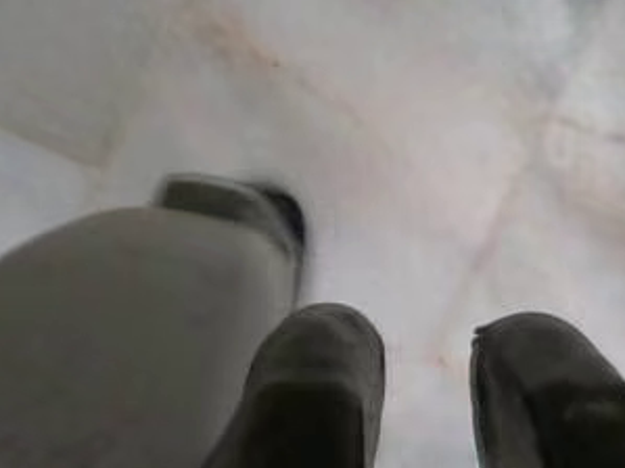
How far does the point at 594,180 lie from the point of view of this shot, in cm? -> 61.2 centimetres.
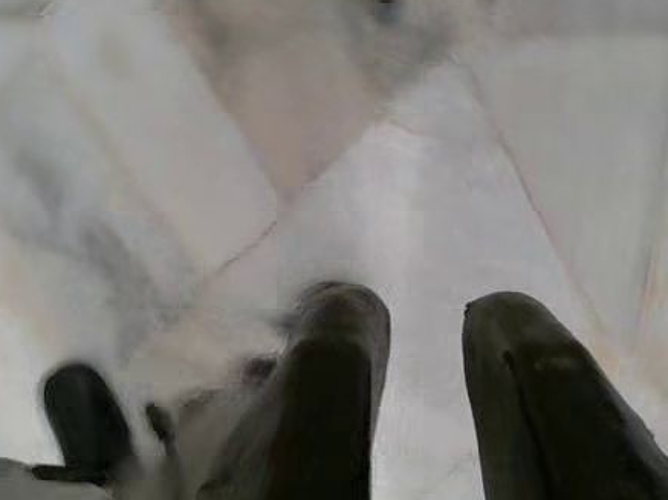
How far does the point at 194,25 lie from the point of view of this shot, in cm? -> 64.7 centimetres.
